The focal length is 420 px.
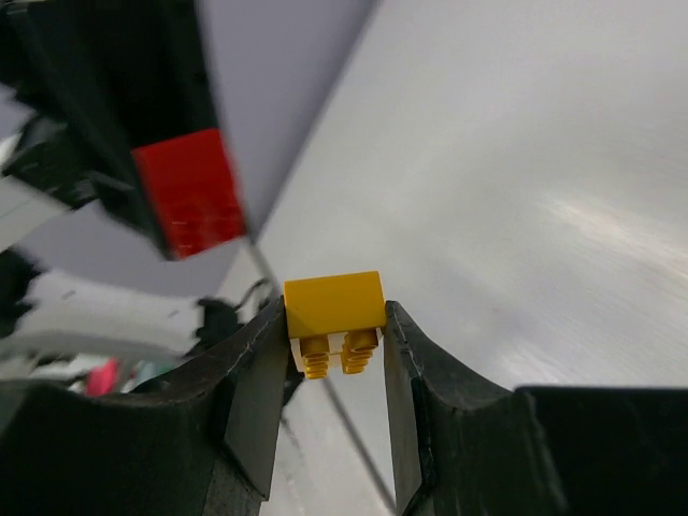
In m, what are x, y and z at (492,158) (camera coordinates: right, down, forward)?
(0.145, -0.101, 0.436)

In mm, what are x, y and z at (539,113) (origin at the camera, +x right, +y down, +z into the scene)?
(180, -137, 405)

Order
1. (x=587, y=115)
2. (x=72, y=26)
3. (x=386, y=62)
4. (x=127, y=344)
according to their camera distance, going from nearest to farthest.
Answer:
1. (x=72, y=26)
2. (x=587, y=115)
3. (x=127, y=344)
4. (x=386, y=62)

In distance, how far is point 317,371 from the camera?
0.159 m

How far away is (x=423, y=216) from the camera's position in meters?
0.497

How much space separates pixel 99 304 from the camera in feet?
1.656

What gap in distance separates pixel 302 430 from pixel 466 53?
53.0 cm

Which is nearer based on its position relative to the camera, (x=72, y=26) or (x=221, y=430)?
(x=221, y=430)

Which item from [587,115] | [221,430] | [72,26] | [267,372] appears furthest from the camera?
[587,115]

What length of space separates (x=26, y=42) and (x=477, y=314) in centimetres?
37.3

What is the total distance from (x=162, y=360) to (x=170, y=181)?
0.462m

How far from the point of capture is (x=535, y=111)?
40.9 cm

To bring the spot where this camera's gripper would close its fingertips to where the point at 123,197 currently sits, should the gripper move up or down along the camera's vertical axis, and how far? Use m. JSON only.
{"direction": "up", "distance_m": 0.045}

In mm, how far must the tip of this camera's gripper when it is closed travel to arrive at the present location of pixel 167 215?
86

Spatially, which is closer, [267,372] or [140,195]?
[267,372]

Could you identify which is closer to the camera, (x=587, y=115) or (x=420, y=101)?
(x=587, y=115)

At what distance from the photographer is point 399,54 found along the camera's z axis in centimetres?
62.2

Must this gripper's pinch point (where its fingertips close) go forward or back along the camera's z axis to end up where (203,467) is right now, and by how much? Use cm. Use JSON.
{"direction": "back", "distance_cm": 8.5}

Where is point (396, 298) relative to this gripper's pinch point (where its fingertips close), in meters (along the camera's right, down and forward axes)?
(0.057, 0.031, 0.350)

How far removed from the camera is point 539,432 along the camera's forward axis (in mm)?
32

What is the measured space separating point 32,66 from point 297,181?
0.609 meters

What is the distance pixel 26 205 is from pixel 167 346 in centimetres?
27.5

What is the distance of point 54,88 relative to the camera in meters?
0.180

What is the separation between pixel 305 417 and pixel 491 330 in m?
0.308

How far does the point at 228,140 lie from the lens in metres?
0.792

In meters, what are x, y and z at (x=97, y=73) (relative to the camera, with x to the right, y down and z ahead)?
(-0.117, -0.083, 0.191)

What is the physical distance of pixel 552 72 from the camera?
1.326ft
